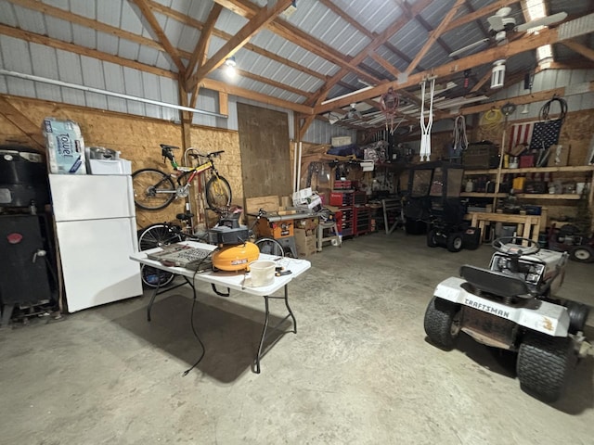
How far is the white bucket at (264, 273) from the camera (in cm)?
152.6
